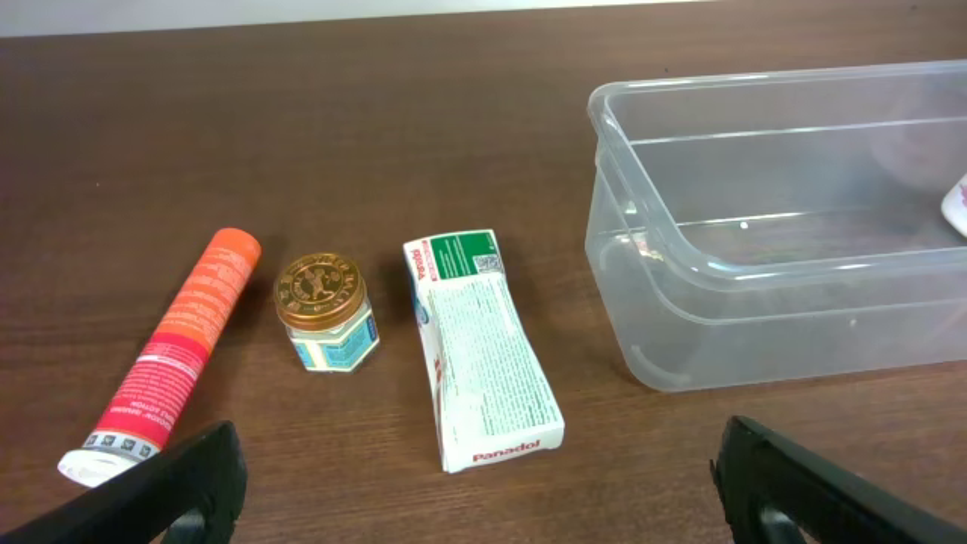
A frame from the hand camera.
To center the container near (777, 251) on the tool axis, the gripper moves 18.3 centimeters to the right and 5.0 centimeters down.
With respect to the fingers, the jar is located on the left.
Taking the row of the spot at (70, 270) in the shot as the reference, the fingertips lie below it.
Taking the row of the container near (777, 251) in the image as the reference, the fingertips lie below it.
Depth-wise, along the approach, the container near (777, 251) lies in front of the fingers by 21.1 centimeters.
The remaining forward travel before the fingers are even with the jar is 11.6 centimeters.
